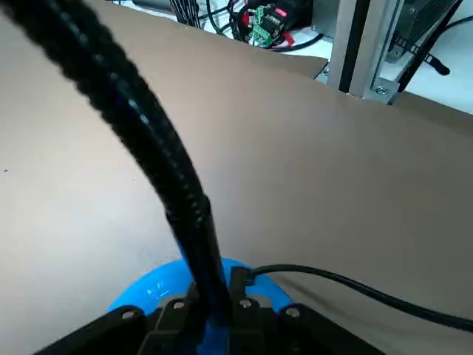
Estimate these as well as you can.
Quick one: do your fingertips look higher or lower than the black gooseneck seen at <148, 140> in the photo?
lower
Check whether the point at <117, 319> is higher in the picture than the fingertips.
no
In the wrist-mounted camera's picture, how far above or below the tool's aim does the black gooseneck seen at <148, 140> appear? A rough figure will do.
up 7 centimeters
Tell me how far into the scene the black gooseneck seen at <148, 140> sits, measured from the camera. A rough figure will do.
approx. 5 centimeters
